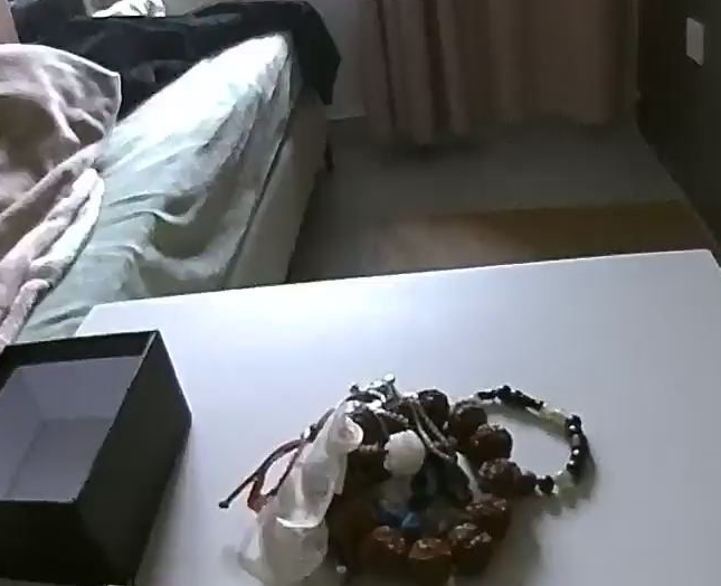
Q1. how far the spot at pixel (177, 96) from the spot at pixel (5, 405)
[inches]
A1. 28.9 in.

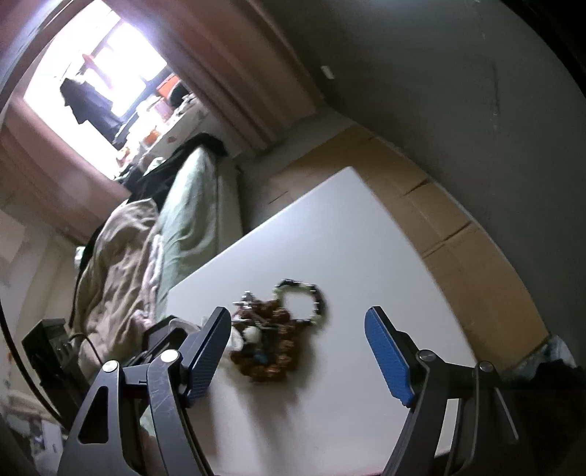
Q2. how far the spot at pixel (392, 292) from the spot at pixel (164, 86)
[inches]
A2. 100.9 in.

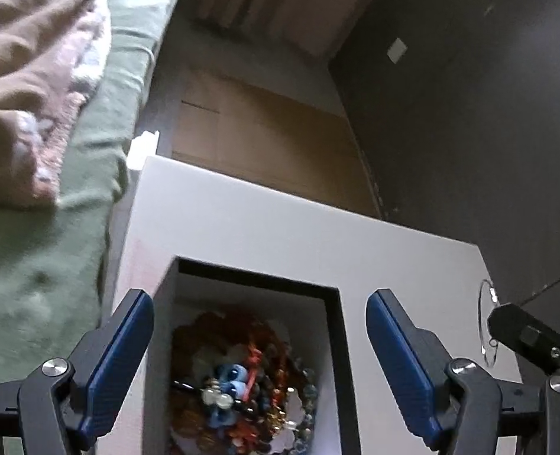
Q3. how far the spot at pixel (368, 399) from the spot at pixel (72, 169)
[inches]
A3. 11.3 in.

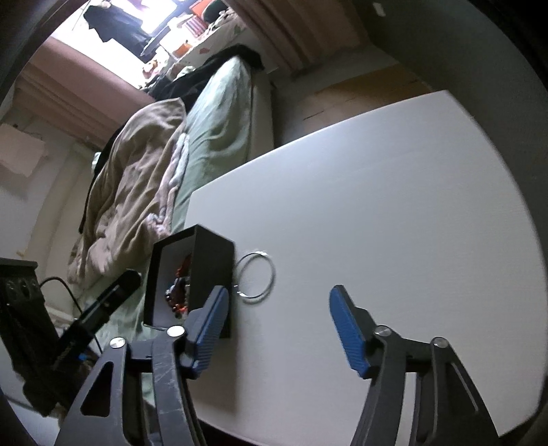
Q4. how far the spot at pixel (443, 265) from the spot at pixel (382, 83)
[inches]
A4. 42.7 in.

